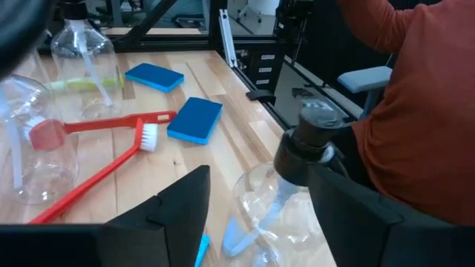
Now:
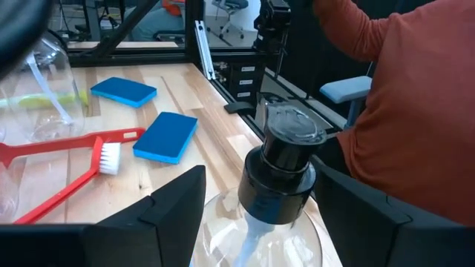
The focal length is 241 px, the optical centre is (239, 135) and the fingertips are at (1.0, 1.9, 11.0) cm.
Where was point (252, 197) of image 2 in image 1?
[286, 165]
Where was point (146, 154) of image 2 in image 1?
[178, 135]
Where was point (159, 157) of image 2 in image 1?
[189, 138]
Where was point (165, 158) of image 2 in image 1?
[195, 139]
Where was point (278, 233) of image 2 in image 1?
[301, 193]
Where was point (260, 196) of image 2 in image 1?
[292, 164]
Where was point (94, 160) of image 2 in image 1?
[137, 138]
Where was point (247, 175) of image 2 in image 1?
[282, 149]
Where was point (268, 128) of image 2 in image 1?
[300, 116]
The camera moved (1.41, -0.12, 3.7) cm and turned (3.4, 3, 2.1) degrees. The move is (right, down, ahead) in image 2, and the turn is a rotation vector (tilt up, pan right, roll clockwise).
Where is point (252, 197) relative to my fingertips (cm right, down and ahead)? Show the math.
In image 1: (286, 165)
Lens distortion: small
Without the rotation = (286, 165) rotated by (-3.4, -3, -2.1) degrees = (275, 178)
Parallax in x = 275 - 252 = 23 px
Pixels from centre = 275 - 239 = 36 px
Depth = (focal length · move right - pixels from centre · move ahead) / parallax = (241 · 1.41 - 36 · 3.7) / 23 = (339.81 - 133.2) / 23 = 206.61 / 23 = 9.0 cm
Right of the camera = (x - centre x) · depth / focal length = (252 - 239) · 9.0 / 241 = 0.5 cm
Down from the camera = (y - centre y) · depth / focal length = (197 - 135) · 9.0 / 241 = 2.3 cm
Offset = (right, down, depth) - fingertips = (0.5, 2.3, 9.0) - (1.0, 1.9, 11.0) = (-0.5, 0.4, -2.0) cm
Between the fingers? yes
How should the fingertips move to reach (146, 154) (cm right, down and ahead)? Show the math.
In image 1: (178, 135)
Lens distortion: small
Without the rotation = (178, 135) rotated by (-3.4, -3, -2.1) degrees = (165, 152)
Parallax in x = 165 - 146 = 19 px
Pixels from centre = 165 - 239 = -74 px
Depth = (focal length · move right - pixels from centre · move ahead) / parallax = (241 · 1.41 - (-74) · 3.7) / 19 = (339.81 - (-273.8)) / 19 = 613.61 / 19 = 32.3 cm
Right of the camera = (x - centre x) · depth / focal length = (146 - 239) · 32.3 / 241 = -12.5 cm
Down from the camera = (y - centre y) · depth / focal length = (154 - 135) · 32.3 / 241 = 2.5 cm
Offset = (right, down, depth) - fingertips = (-12.5, 2.5, 32.3) - (1.0, 1.9, 11.0) = (-13.5, 0.6, 21.3) cm
Between the fingers? no
